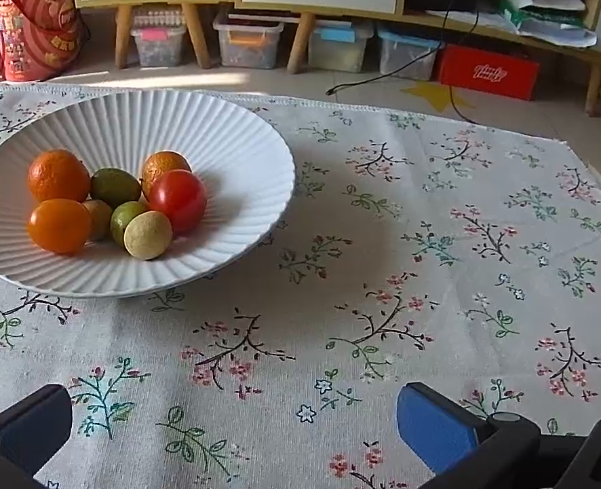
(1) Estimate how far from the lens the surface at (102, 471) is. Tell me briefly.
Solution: The depth of the surface at (102, 471) is 192 millimeters.
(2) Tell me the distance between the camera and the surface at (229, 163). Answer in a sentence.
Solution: The distance from the camera to the surface at (229, 163) is 326 millimeters.
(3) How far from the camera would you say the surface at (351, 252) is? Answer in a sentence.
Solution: The surface at (351, 252) appears at a camera distance of 316 millimeters.
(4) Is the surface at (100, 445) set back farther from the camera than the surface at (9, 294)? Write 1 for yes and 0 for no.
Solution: 0
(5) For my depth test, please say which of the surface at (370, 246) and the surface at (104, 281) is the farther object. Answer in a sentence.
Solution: Checking the surface at (370, 246) against the surface at (104, 281), the farther from the camera turns out to be the surface at (370, 246).
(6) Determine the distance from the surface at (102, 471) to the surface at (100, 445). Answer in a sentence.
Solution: The actual distance between the surface at (102, 471) and the surface at (100, 445) is close to 14 millimeters.
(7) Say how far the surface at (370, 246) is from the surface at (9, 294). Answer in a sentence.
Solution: The surface at (370, 246) and the surface at (9, 294) are 223 millimeters apart.
